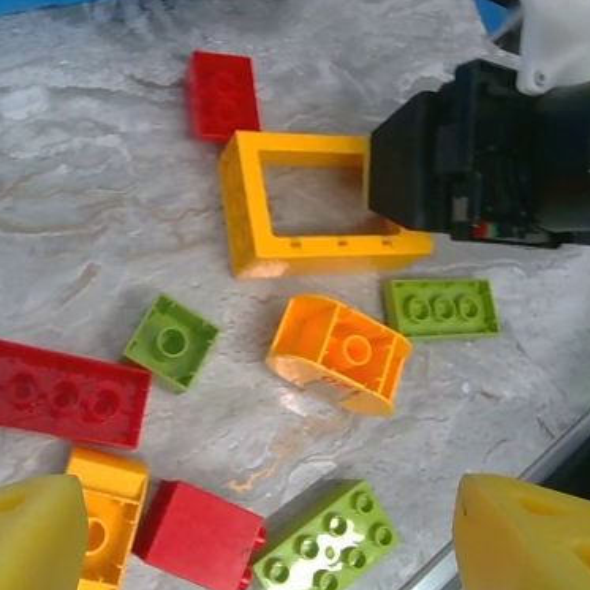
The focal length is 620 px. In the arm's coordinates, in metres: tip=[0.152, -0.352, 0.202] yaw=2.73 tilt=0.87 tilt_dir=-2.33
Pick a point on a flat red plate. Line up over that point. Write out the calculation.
Flat red plate: at (57, 394)
Going straight down, the gripper lands at: (112, 508)
Error right in the picture ≈ -0.025 m
Error up in the picture ≈ 0.043 m
Picture right, in the arm's axes = (cos(yaw), sin(yaw)) = (cos(2.73), sin(2.73)) = (-0.916, 0.400)
Picture up, in the arm's axes = (-sin(yaw), cos(yaw)) = (-0.400, -0.916)
Move = error right × picture right + error up × picture up = -0.025 × (-0.916, 0.400) + 0.043 × (-0.400, -0.916) = (0.006, -0.049) m
New position = tip + move = (0.152, -0.352) + (0.006, -0.049) = (0.158, -0.401) m
Distance to move = √(0.006² + (-0.049)²) = 0.049 m
Lined up already (within 0.02 m)? 0.049 ≥ 0.02, so no
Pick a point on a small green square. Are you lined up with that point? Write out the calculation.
Small green square: at (171, 340)
Going straight down, the gripper lands at: (112, 508)
Error right in the picture ≈ 0.019 m
Error up in the picture ≈ 0.068 m
Picture right, in the arm's axes = (cos(yaw), sin(yaw)) = (cos(2.73), sin(2.73)) = (-0.916, 0.400)
Picture up, in the arm's axes = (-sin(yaw), cos(yaw)) = (-0.400, -0.916)
Move = error right × picture right + error up × picture up = 0.019 × (-0.916, 0.400) + 0.068 × (-0.400, -0.916) = (-0.045, -0.055) m
New position = tip + move = (0.152, -0.352) + (-0.045, -0.055) = (0.107, -0.407) m
Distance to move = √((-0.045)² + (-0.055)²) = 0.071 m
Lined up (within 0.02 m)? 0.071 ≥ 0.02, so no
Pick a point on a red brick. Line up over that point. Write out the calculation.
Red brick: at (223, 95)
Going straight down, the gripper lands at: (112, 508)
Error right in the picture ≈ 0.037 m
Error up in the picture ≈ 0.191 m
Picture right, in the arm's axes = (cos(yaw), sin(yaw)) = (cos(2.73), sin(2.73)) = (-0.916, 0.400)
Picture up, in the arm's axes = (-sin(yaw), cos(yaw)) = (-0.400, -0.916)
Move = error right × picture right + error up × picture up = 0.037 × (-0.916, 0.400) + 0.191 × (-0.400, -0.916) = (-0.110, -0.160) m
New position = tip + move = (0.152, -0.352) + (-0.110, -0.160) = (0.042, -0.512) m
Distance to move = √((-0.110)² + (-0.160)²) = 0.194 m
Lined up already (within 0.02 m)? 0.194 ≥ 0.02, so no
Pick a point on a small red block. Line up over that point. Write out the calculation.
Small red block: at (203, 535)
Going straight down, the gripper lands at: (112, 508)
Error right in the picture ≈ 0.033 m
Error up in the picture ≈ -0.010 m
Picture right, in the arm's axes = (cos(yaw), sin(yaw)) = (cos(2.73), sin(2.73)) = (-0.916, 0.400)
Picture up, in the arm's axes = (-sin(yaw), cos(yaw)) = (-0.400, -0.916)
Move = error right × picture right + error up × picture up = 0.033 × (-0.916, 0.400) + (-0.010) × (-0.400, -0.916) = (-0.026, 0.022) m
New position = tip + move = (0.152, -0.352) + (-0.026, 0.022) = (0.126, -0.330) m
Distance to move = √((-0.026)² + 0.022²) = 0.034 m
Lined up already (within 0.02 m)? 0.034 ≥ 0.02, so no
